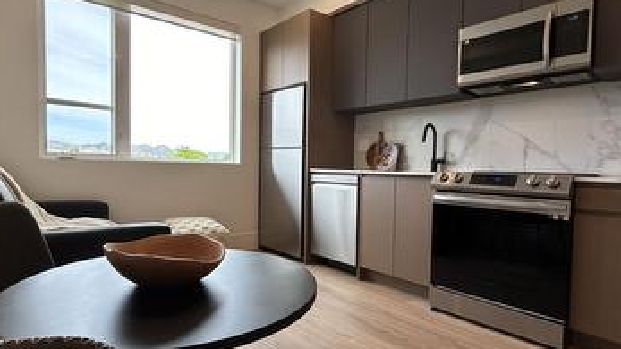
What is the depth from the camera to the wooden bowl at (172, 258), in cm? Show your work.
Edges: (103, 253), (226, 253)
Physical span across the view ≈ 26.4 cm
Span in the image = 226 - 103 = 123 px
Focal length ≈ 390 px
Depth = focal length × physical span / span in the image = 390 × 26.4 / 123 = 83.7 cm
